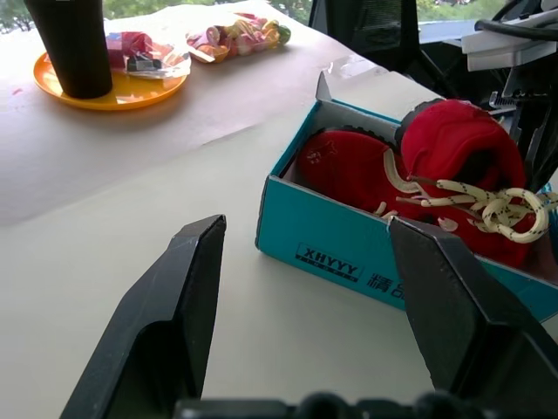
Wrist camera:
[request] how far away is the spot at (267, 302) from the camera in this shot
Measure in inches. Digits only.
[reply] 9.9
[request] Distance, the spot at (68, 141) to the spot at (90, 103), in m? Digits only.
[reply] 0.062
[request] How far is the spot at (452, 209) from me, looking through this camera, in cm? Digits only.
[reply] 21.5
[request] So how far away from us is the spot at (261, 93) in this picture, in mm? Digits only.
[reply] 462
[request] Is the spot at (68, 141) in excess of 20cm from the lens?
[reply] yes
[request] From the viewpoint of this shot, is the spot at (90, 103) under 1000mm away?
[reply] yes
